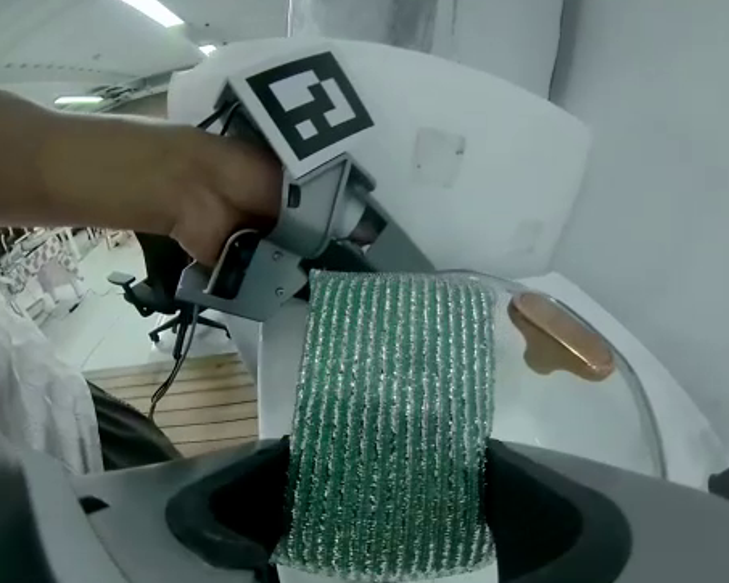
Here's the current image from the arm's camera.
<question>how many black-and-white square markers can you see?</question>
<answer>one</answer>
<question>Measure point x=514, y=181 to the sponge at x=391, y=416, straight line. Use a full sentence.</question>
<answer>The sponge at x=391, y=416 lies at a distance from point x=514, y=181 of about 12.4 inches.</answer>
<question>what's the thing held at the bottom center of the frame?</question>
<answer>green and silver striped scrubbing sponge</answer>
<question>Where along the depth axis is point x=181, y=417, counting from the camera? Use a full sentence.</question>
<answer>Point x=181, y=417 sits 40.6 inches from the camera.</answer>
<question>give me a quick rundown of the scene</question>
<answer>A gripper is holding a green and silver scrubber near a white toilet-like fixture with its lid raised. A person's arm reaches in from the left, gripping a grey device with a square fiducial marker on it. Behind them is a room with a black office chair, a wood-slat floor section and ceiling lights.</answer>
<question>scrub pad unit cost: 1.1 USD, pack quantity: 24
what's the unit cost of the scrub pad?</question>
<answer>1.1 USD</answer>
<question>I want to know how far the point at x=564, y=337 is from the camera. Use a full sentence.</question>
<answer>The camera is separated from the point at x=564, y=337 by 4.4 inches.</answer>
